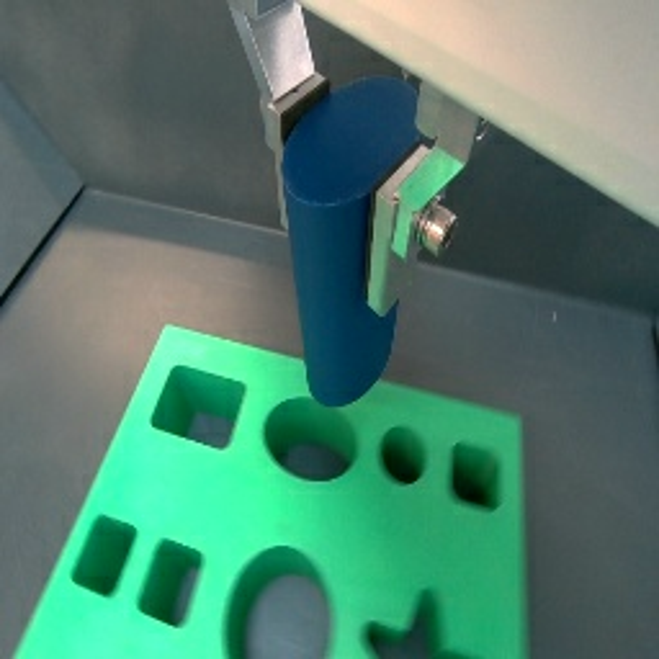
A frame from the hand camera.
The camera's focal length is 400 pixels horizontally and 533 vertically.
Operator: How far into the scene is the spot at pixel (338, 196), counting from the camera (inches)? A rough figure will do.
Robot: 4 inches
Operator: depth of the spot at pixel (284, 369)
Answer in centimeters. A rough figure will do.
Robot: 26 centimeters
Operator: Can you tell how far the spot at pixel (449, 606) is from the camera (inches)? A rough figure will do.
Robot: 8 inches
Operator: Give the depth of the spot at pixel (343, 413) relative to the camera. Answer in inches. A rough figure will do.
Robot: 9 inches
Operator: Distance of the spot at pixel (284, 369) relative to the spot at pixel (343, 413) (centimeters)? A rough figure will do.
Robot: 4 centimeters
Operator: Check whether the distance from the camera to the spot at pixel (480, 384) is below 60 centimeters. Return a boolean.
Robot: True
